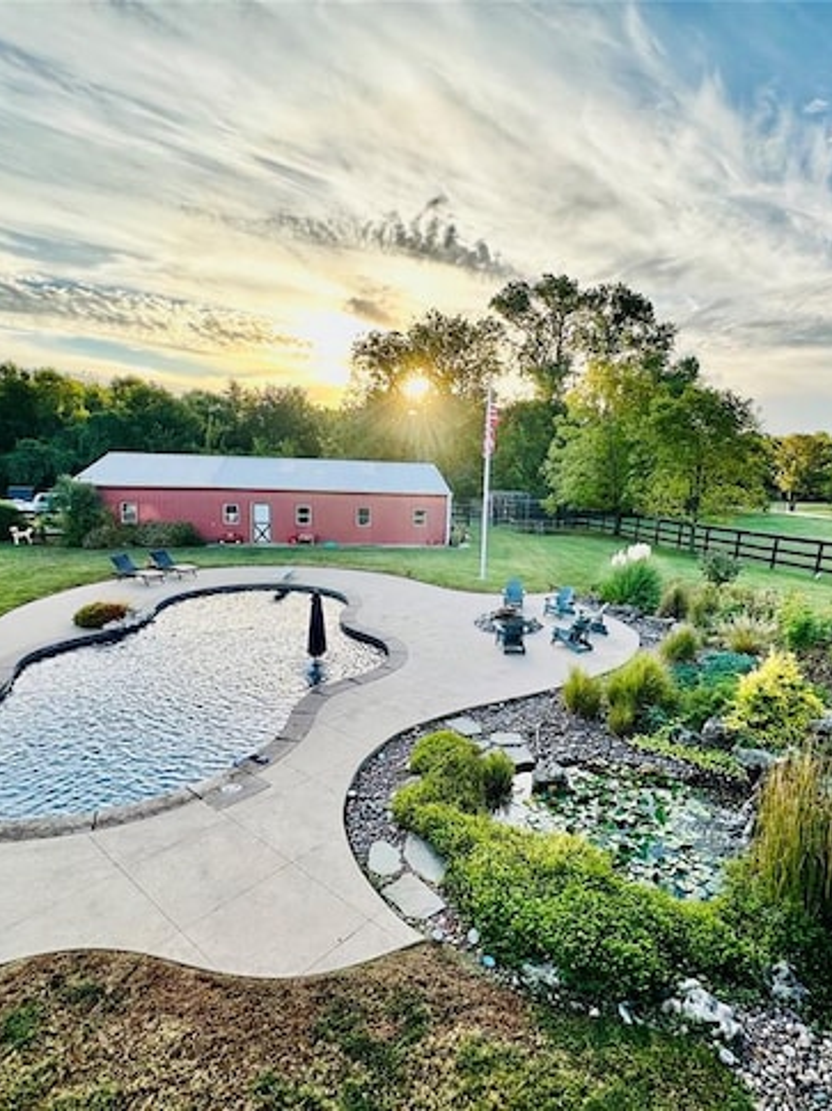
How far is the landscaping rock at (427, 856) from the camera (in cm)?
416.0
